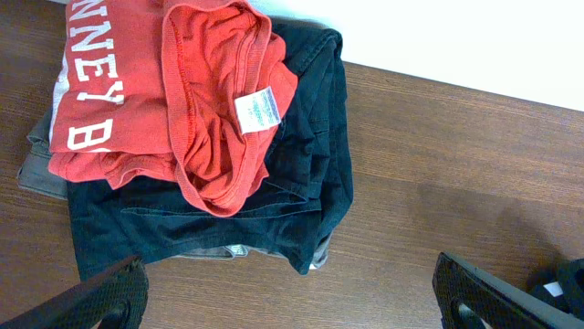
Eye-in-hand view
Camera-to-surface at column 379, row 227 range? In inches, please.
14.5

How far into the scene is the surface at column 405, row 219, counting from the camera? In inches, please.
14.8

How far does the camera sit from the surface at column 52, row 212? In inches, please.
12.6

Find the distance between the surface at column 159, row 301 and the camera. In inches, please.
12.6

Identify whichever of the surface at column 87, row 191 and the surface at column 155, row 293 lies farther from the camera.
surface at column 155, row 293

Based on this photo, what's the distance between the surface at column 87, row 191 and the surface at column 52, row 212? In inches, please.
3.4

camera to the surface at column 324, row 132 distance pls
In inches, please.
12.2

